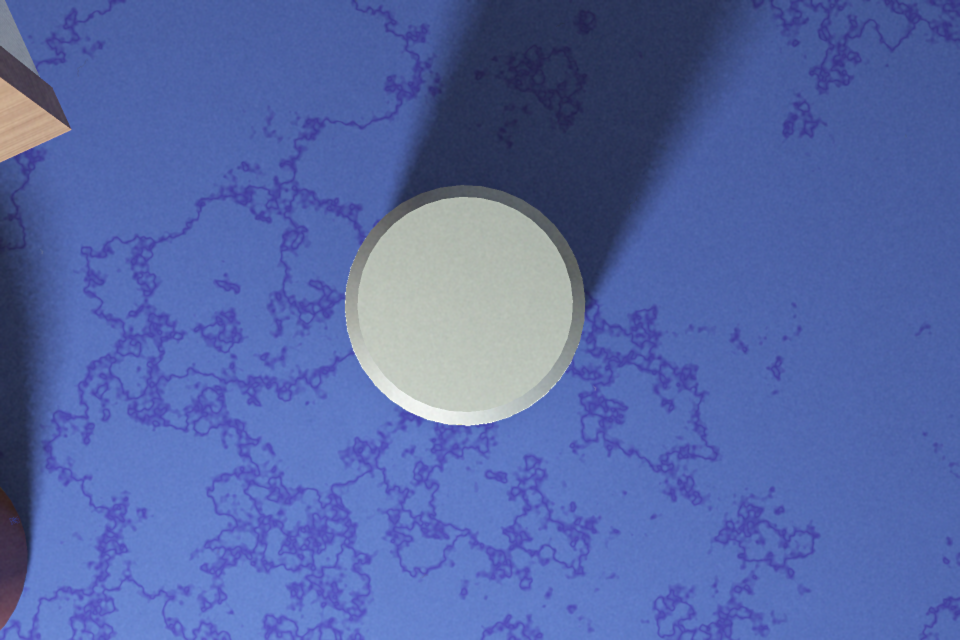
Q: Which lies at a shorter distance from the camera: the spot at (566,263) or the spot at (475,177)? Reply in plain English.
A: The spot at (566,263) is the nearer one.
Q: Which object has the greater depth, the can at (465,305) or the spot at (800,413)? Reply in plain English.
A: I'd go with the spot at (800,413).
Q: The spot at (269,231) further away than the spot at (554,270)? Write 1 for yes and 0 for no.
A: 1
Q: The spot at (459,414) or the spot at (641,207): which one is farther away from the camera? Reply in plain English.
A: The spot at (641,207) is the farther one.
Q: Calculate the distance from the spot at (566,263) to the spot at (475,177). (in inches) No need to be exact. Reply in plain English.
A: Best guess: 5 inches.
